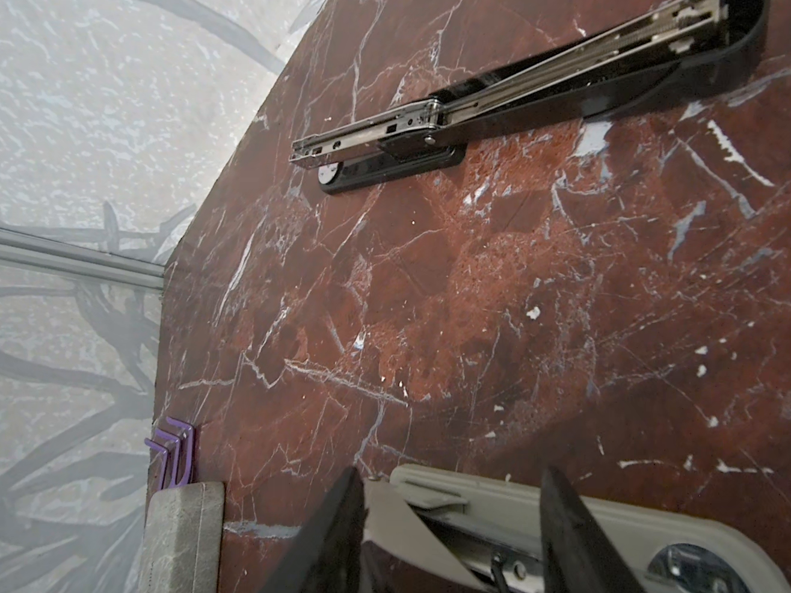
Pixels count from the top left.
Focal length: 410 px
### If the black stapler located at (529, 81) were pushed a little toward the left edge of the frame, would it get farther from the centre? Format: JSON
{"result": "no"}

### Is there more horizontal room between the beige stapler located at (639, 529) and the right edge of the photo than between it and the left edge? Format: JSON
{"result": "no"}

### Laying a cloth over one half of the frame, left or right, which half leaves the black stapler located at (529, 81) covered? Format: JSON
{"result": "right"}

